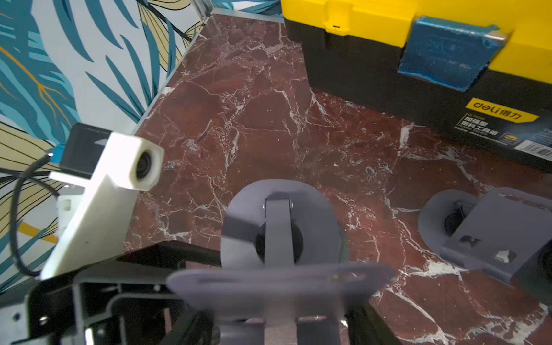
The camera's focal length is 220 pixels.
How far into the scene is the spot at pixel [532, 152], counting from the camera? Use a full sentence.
The spot at pixel [532, 152] is at a depth of 23.7 centimetres.

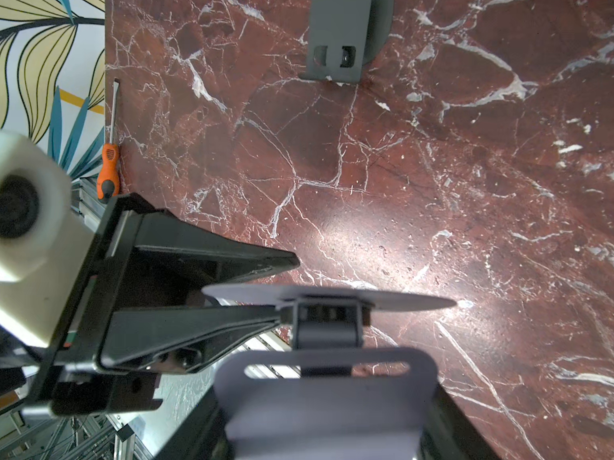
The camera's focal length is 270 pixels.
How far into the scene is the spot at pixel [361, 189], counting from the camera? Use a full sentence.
The spot at pixel [361, 189] is at a depth of 27.0 centimetres.

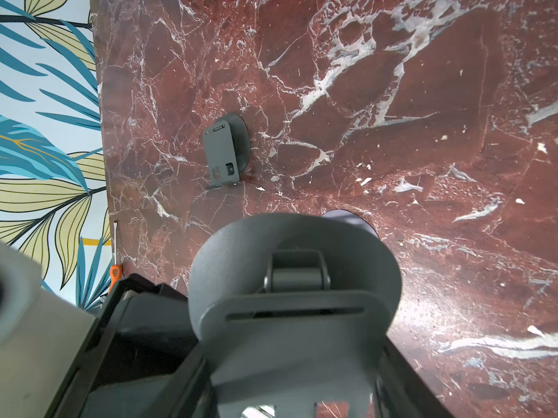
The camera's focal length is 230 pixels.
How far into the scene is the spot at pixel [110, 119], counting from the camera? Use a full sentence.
The spot at pixel [110, 119] is at a depth of 54.7 centimetres.

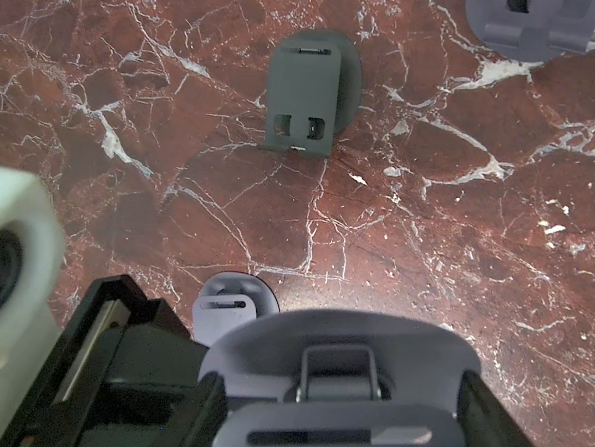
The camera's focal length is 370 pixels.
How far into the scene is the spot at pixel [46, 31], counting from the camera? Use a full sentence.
The spot at pixel [46, 31] is at a depth of 40.4 centimetres.

